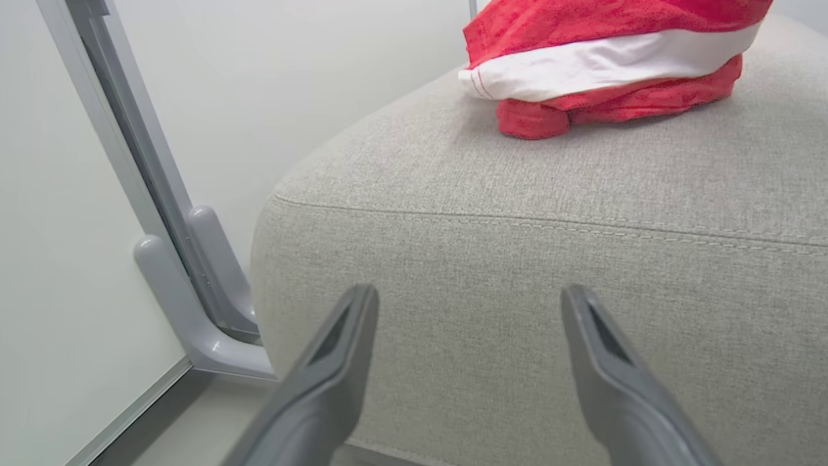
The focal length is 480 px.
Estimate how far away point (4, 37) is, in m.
0.398
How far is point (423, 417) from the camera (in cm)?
36.8
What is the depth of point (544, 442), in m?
0.333
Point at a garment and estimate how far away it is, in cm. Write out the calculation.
Pixel: (617, 25)
Edge pixels: (464, 32), (755, 32)
Apparent span = 755 - 464 = 291 px
True span ~ 19.6 cm
Depth = focal length * true span / apparent span = 480 * 19.6 / 291 = 32.3 cm
